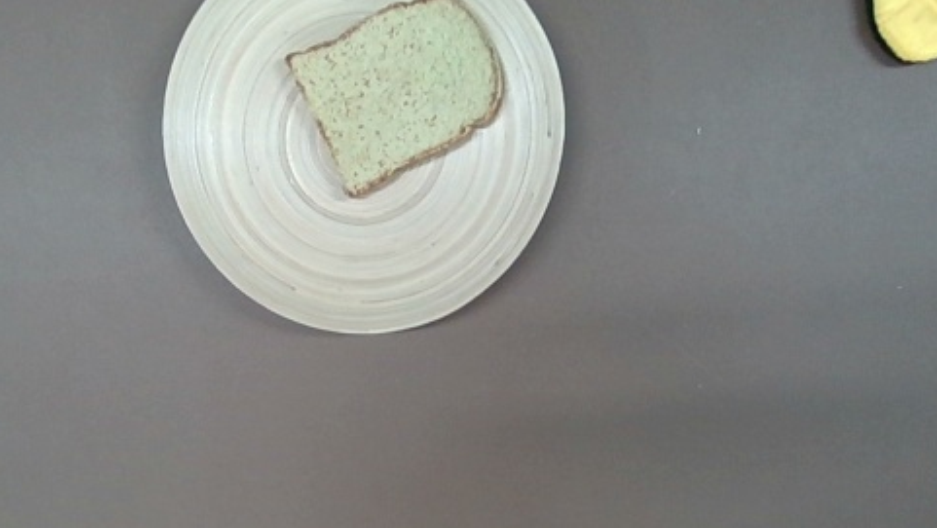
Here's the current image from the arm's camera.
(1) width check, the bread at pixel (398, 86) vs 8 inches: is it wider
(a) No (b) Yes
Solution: a
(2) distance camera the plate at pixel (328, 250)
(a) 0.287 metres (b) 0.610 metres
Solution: b
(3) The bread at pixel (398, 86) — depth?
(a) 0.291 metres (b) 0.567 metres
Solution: b
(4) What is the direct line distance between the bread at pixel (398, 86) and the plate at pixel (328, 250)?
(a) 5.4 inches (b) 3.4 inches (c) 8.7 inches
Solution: a
